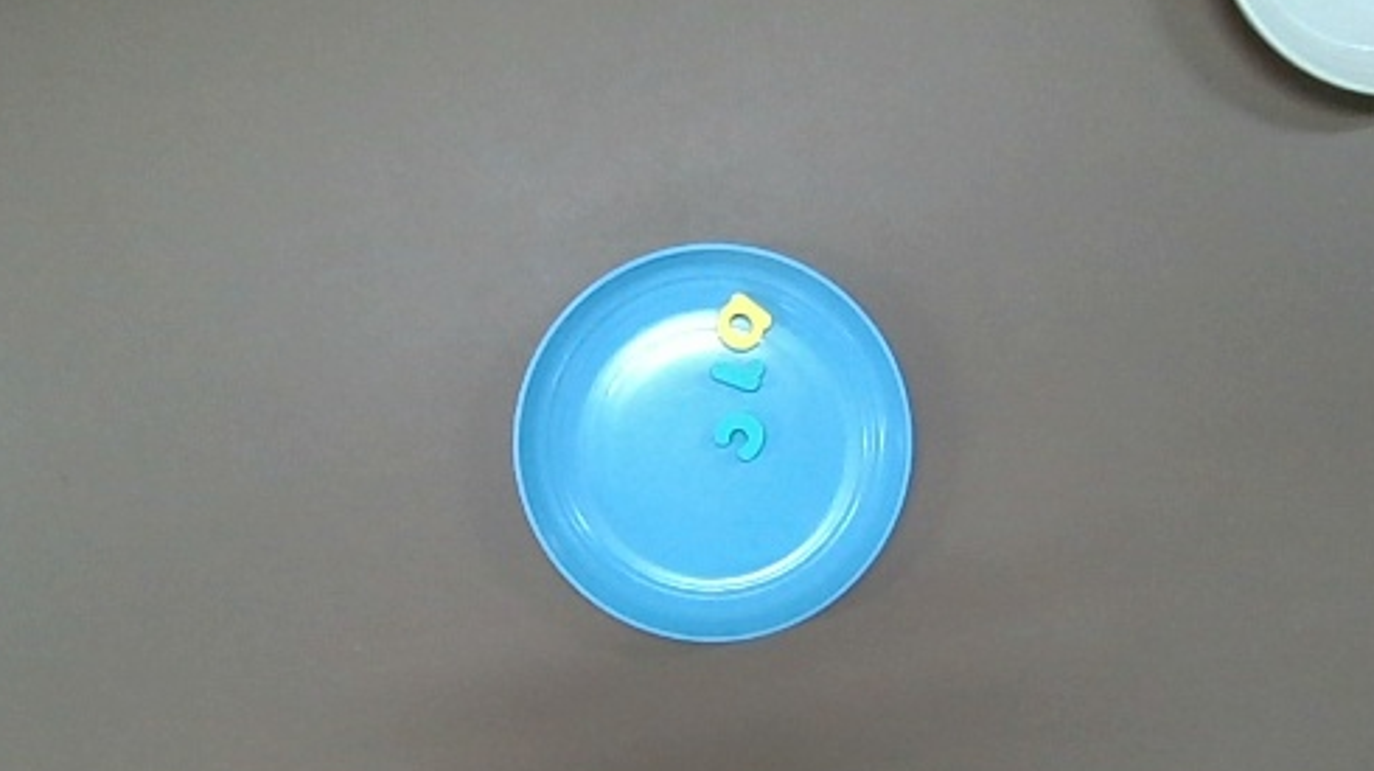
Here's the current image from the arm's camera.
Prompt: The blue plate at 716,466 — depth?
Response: approx. 55.7 cm

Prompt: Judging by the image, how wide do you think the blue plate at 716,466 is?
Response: approx. 19.5 cm

